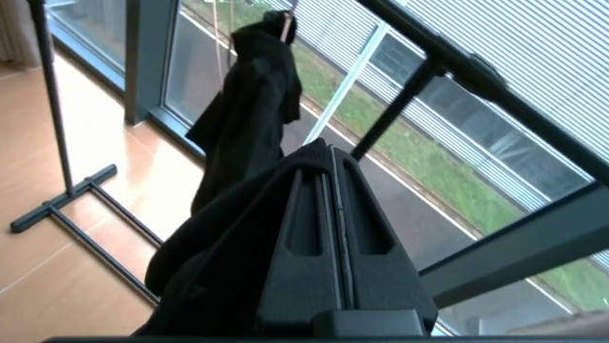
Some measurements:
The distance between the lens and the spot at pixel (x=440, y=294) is 111.0 cm.
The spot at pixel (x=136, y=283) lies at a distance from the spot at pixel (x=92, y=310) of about 14.9 cm.
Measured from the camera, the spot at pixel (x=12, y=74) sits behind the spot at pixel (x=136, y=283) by 19.3 cm.
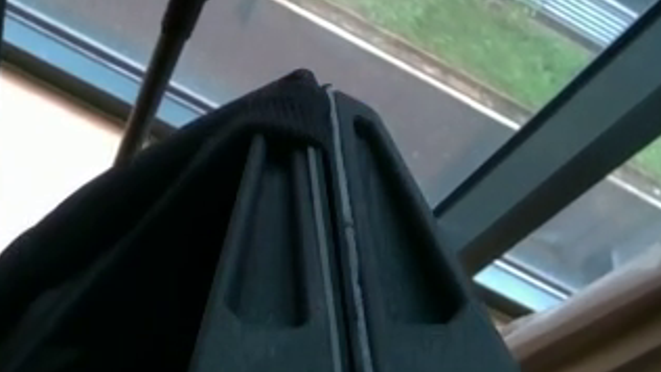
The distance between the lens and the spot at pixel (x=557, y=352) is 123.2 cm.
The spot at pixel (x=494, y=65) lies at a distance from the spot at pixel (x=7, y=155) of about 89.2 cm.
